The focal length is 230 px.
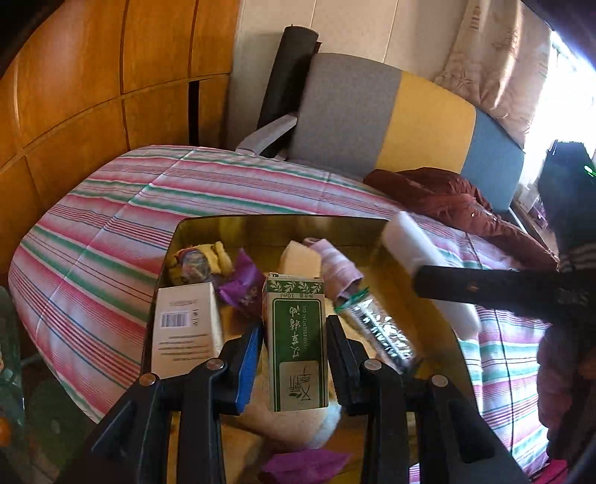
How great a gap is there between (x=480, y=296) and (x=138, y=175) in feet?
1.828

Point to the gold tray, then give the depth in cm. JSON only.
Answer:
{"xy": [276, 223], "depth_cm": 27.3}

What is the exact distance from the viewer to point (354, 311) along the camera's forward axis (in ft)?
0.696

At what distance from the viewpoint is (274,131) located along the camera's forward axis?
0.683m

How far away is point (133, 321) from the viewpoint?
19.8cm

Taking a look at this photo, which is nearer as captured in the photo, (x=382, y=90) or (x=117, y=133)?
(x=117, y=133)

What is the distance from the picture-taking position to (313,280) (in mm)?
119

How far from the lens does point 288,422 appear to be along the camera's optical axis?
0.129 metres

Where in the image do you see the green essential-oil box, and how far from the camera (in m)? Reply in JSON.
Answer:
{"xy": [294, 335], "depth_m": 0.106}

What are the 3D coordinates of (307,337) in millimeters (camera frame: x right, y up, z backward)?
(7, -38, -107)

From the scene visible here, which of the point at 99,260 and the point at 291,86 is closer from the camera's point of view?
the point at 99,260

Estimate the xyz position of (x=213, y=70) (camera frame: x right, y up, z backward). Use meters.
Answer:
(-0.397, 0.945, -0.799)

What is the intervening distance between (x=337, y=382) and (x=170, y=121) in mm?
1048

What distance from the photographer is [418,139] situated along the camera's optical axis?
0.745m

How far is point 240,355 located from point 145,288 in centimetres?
20.8

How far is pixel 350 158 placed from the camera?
87.8 centimetres

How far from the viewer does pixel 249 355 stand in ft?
0.292

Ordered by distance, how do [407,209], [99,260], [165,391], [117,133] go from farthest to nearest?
1. [117,133]
2. [407,209]
3. [99,260]
4. [165,391]

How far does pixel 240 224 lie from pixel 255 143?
439 millimetres
